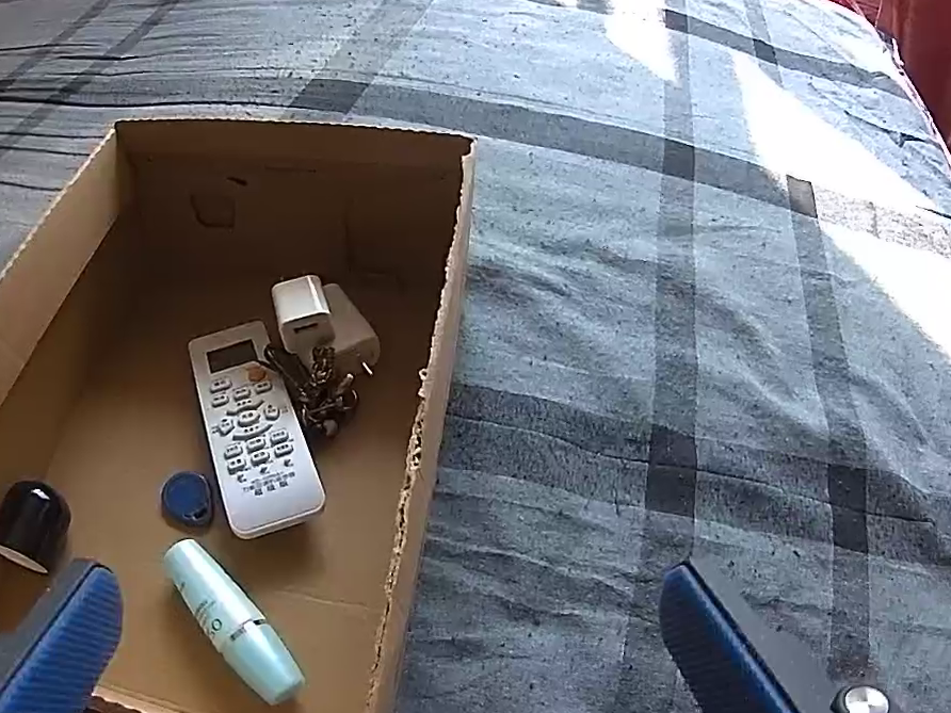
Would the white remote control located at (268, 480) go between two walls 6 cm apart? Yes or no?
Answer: yes
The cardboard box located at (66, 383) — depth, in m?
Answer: 0.344 m
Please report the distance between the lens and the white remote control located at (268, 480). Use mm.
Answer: 304 mm
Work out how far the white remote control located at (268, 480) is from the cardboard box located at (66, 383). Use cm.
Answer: 14.2 cm
